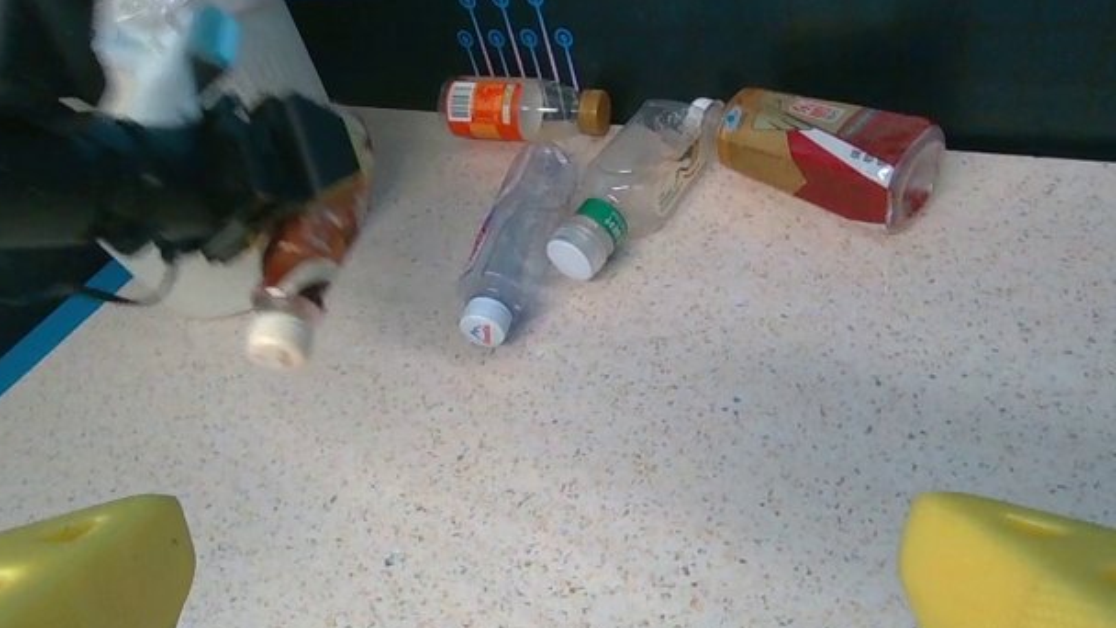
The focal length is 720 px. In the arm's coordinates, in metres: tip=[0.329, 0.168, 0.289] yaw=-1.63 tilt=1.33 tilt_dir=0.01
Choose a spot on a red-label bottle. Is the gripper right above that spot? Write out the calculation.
Red-label bottle: at (832, 155)
Spot straight below the gripper: below the picture
Error right in the picture ≈ 0.141 m
Error up in the picture ≈ 0.346 m
Picture right, in the arm's axes = (cos(yaw), sin(yaw)) = (cos(-1.63), sin(-1.63)) = (-0.059, -0.998)
Picture up, in the arm's axes = (-sin(yaw), cos(yaw)) = (0.998, -0.059)
Move = error right · picture right + error up · picture up = 0.141 · (-0.059, -0.998) + 0.346 · (0.998, -0.059) = (0.337, -0.161) m
Target = tip + move = (0.329, 0.168) + (0.337, -0.161) = (0.666, 0.007) m
Distance to move = √(0.337² + (-0.161)²) = 0.373 m
Lined up (within 0.02 m)? 0.373 ≥ 0.02, so no
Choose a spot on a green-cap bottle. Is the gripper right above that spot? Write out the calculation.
Green-cap bottle: at (630, 193)
Spot straight below the gripper: below the picture
Error right in the picture ≈ 0.009 m
Error up in the picture ≈ 0.378 m
Picture right, in the arm's axes = (cos(yaw), sin(yaw)) = (cos(-1.63), sin(-1.63)) = (-0.059, -0.998)
Picture up, in the arm's axes = (-sin(yaw), cos(yaw)) = (0.998, -0.059)
Move = error right · picture right + error up · picture up = 0.009 · (-0.059, -0.998) + 0.378 · (0.998, -0.059) = (0.377, -0.031) m
Target = tip + move = (0.329, 0.168) + (0.377, -0.031) = (0.706, 0.137) m
Distance to move = √(0.377² + (-0.031)²) = 0.378 m
Lined up (within 0.02 m)? 0.378 ≥ 0.02, so no
